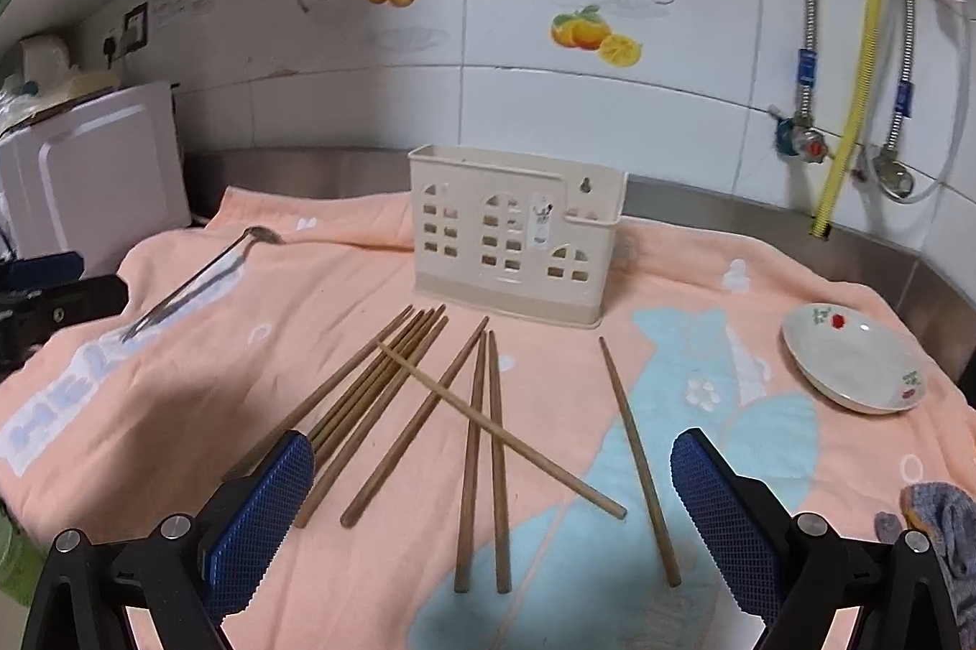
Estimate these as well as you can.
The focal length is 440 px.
1. If the photo were rotated 180 degrees, which side would the small dish at (849, 367) end up on, left or right?
Left
2. The small dish at (849, 367) would fall on which page of a book spread, left or right, if the image is printed mirrored?
Left
